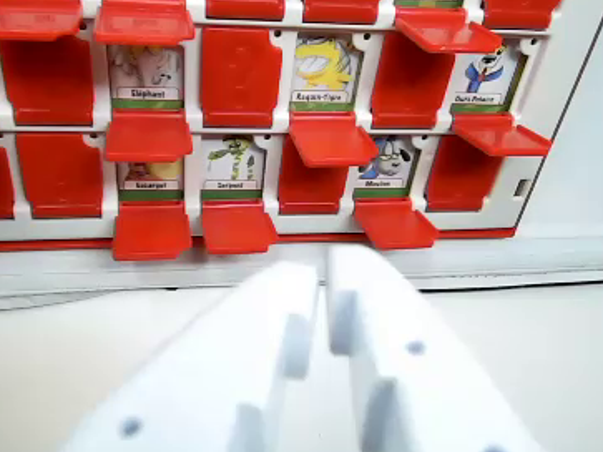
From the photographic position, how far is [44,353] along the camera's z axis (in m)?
0.234

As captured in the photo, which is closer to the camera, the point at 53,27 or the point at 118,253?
the point at 53,27

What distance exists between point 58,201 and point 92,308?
0.177 ft

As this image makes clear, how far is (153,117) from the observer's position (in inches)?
7.78

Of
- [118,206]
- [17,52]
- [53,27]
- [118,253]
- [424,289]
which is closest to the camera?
[53,27]

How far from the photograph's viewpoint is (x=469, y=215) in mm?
259

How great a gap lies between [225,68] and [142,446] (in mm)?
153

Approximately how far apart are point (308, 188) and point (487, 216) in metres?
0.085

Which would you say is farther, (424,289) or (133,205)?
(424,289)

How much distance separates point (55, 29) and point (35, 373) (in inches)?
5.78

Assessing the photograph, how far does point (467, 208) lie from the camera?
25.6cm

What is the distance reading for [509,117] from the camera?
23.2 centimetres

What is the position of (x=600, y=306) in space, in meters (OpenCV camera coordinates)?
(0.148, 0.040, 0.301)

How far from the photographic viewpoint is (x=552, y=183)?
27.4 cm

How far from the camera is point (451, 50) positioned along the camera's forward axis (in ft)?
0.567

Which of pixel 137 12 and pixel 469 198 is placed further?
pixel 469 198

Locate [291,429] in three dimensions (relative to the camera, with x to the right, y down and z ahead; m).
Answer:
(-0.005, 0.089, 0.255)

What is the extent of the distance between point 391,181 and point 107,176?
11.7 centimetres

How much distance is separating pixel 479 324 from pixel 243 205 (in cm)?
13.1

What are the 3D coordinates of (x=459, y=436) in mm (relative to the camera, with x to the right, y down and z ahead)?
(17, 23, 64)

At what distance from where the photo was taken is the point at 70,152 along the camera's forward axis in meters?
0.200

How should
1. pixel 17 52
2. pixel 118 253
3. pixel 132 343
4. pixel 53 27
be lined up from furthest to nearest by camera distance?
pixel 132 343
pixel 118 253
pixel 17 52
pixel 53 27

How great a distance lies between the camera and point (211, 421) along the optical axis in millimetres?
65
